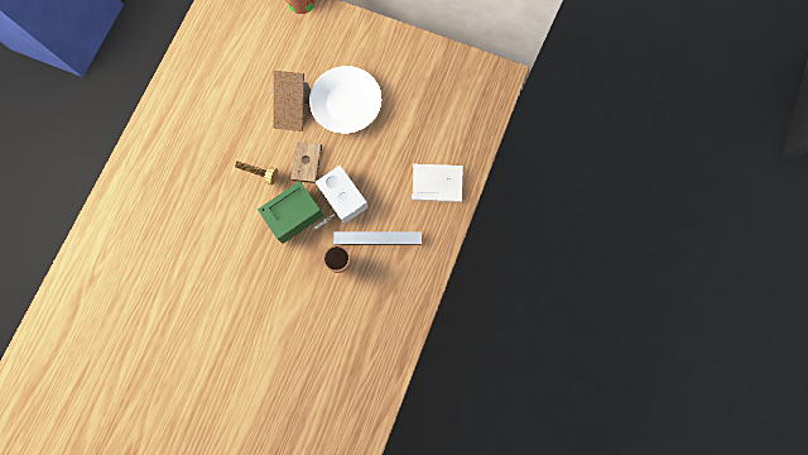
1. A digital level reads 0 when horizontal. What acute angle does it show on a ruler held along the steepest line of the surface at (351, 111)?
approximately 0 degrees
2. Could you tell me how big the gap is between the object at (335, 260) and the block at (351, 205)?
approximately 5.8 cm
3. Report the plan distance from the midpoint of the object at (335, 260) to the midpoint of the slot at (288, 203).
approximately 15.4 cm
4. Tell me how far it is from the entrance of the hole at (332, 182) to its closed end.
approximately 0.6 cm
